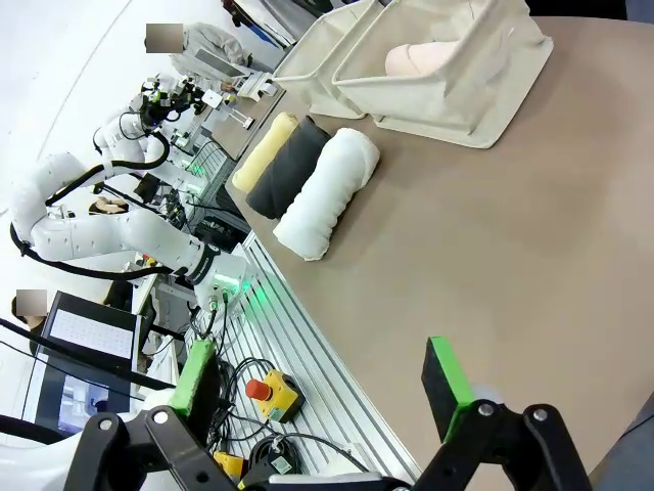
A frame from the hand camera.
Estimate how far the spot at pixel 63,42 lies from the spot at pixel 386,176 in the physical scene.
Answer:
They're about 433.9 centimeters apart.
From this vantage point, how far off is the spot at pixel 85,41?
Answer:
The camera is 296.7 centimeters from the spot at pixel 85,41.
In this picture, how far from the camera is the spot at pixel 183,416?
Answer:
Close to 9.6 centimeters.
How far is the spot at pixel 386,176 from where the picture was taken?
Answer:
Looks like 56.1 centimeters.
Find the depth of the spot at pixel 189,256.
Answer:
It's about 98.3 centimeters away.
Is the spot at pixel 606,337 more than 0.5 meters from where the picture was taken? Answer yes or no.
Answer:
No
